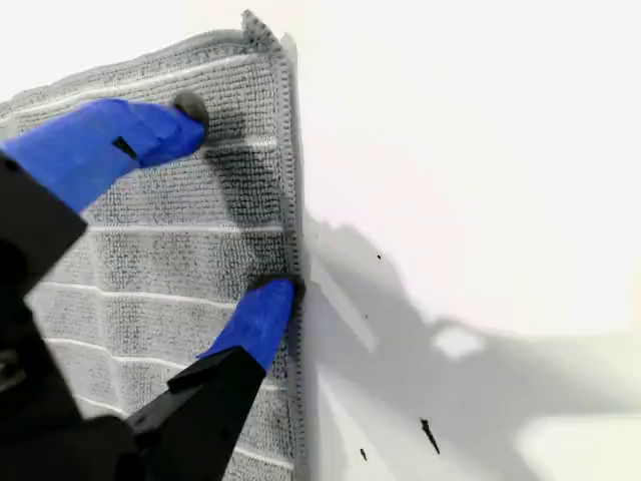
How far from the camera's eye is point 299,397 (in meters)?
0.163

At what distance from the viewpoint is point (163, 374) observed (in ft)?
0.626

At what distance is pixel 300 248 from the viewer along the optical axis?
150mm

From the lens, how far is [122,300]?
0.193 m

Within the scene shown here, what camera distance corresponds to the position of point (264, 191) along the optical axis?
0.151m

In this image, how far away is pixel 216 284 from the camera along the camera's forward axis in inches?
6.70

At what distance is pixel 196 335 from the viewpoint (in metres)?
0.180

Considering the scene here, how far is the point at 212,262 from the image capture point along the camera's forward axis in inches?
6.66

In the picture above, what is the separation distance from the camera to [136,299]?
0.623 feet
